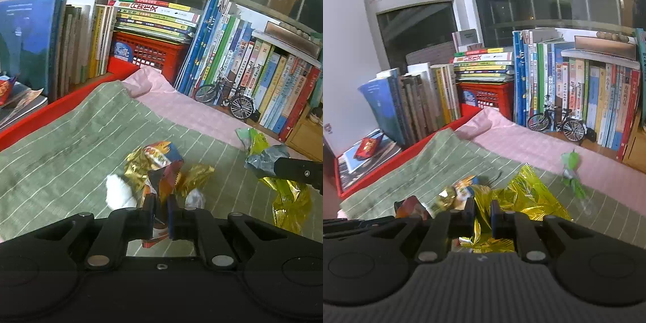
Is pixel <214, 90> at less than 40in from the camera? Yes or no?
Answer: yes
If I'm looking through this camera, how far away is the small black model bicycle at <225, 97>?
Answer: 22.1in
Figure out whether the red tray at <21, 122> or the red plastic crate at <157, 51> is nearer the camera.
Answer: the red tray
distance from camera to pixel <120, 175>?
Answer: 12.9in
